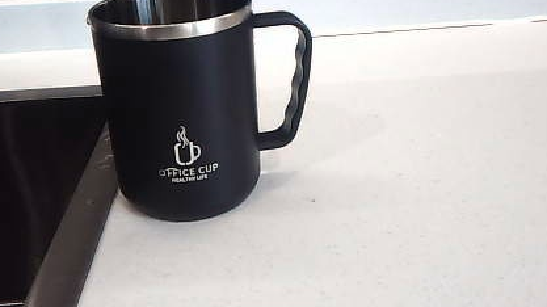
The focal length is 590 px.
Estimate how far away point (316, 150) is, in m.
0.388
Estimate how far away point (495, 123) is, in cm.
40.6
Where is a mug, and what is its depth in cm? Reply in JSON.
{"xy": [173, 49], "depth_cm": 27.7}
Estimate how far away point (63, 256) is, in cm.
29.6
